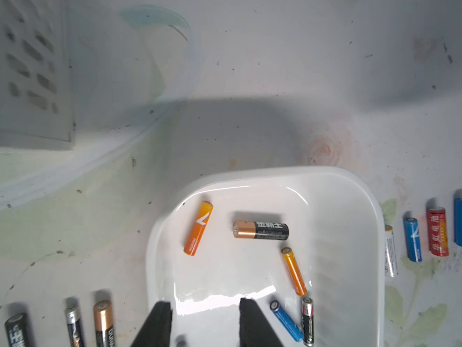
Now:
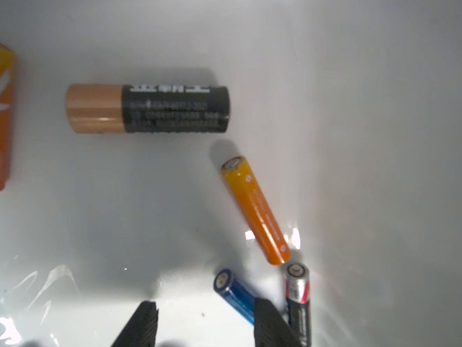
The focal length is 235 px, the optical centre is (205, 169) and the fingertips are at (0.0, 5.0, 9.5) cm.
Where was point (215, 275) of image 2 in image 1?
[272, 302]
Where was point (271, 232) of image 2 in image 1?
[299, 280]
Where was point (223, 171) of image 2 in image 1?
[282, 253]
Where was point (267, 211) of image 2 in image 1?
[298, 271]
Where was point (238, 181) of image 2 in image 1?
[287, 258]
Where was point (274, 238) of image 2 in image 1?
[300, 283]
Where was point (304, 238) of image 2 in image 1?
[312, 285]
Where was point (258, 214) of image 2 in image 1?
[294, 272]
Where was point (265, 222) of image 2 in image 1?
[297, 276]
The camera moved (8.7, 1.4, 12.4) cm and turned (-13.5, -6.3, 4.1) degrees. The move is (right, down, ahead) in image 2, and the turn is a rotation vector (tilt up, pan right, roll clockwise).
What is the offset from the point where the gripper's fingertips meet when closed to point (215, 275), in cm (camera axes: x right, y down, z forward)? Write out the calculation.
Match in image 1: (272, 302)
Lens distortion: small
Without the rotation = (272, 302) rotated by (13.5, 6.3, -4.1) degrees = (300, 234)
Disparity in x = 300 − 215 = 85 px
Pixels from centre = 300 − 205 = 95 px
Depth = (focal length × move right − pixels from centre × move ahead) ÷ disparity = (235 × 8.7 − 95 × 12.4) ÷ 85 = (2044.5 − 1178) ÷ 85 = 866.5 ÷ 85 = 10.2 cm
Right of the camera ≈ 0.4 cm
Down from the camera ≈ 4.3 cm
Offset = (right, down, depth) − fingertips = (0.4, 4.3, 10.2) − (0.0, 5.0, 9.5) = (0.4, -0.7, 0.7) cm
Would closing now pinch that exact spot? maybe
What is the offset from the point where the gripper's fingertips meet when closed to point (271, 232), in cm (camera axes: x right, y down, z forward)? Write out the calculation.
Match in image 1: (299, 280)
Lens distortion: small
Without the rotation = (299, 280) rotated by (13.5, 6.3, -4.1) degrees = (328, 214)
Disparity in x = 328 − 271 = 57 px
Pixels from centre = 328 − 205 = 123 px
Depth = (focal length × move right − pixels from centre × move ahead) ÷ disparity = (235 × 8.7 − 123 × 12.4) ÷ 57 = (2044.5 − 1525.2) ÷ 57 = 519.3 ÷ 57 = 9.1 cm
Right of the camera = (x − centre x) × depth ÷ focal length = (271 − 205) × 9.1 ÷ 235 = 2.6 cm
Down from the camera = (y − centre y) × depth ÷ focal length = (232 − 169) × 9.1 ÷ 235 = 2.4 cm
Offset = (right, down, depth) − fingertips = (2.6, 2.4, 9.1) − (0.0, 5.0, 9.5) = (2.6, -2.6, -0.4) cm
Would closing now pinch that exact spot? no
